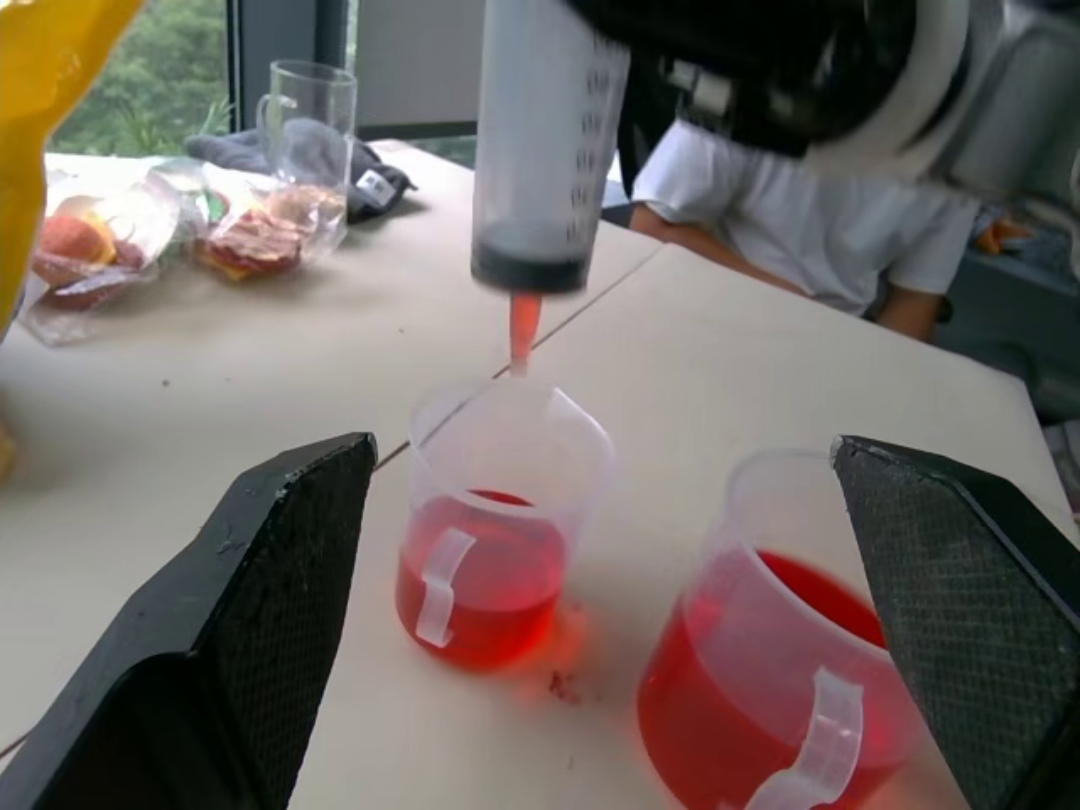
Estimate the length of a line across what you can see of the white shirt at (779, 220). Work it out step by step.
Actual size ≈ 52.3 cm
Edge pixels: (635, 183), (957, 267)
Size in the image = √((957 − 635)² + (267 − 183)²) = 333 px
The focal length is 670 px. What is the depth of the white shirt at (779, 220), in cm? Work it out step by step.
Distance = focal length × actual size ÷ size in the image = 670 × 52.3 ÷ 333 = 105.2 cm
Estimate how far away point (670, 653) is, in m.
0.23
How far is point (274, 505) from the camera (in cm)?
7.1
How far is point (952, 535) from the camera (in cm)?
7.4
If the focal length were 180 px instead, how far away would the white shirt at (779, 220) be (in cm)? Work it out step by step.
Distance = focal length × actual size ÷ size in the image = 180 × 52.3 ÷ 333 = 28.3 cm
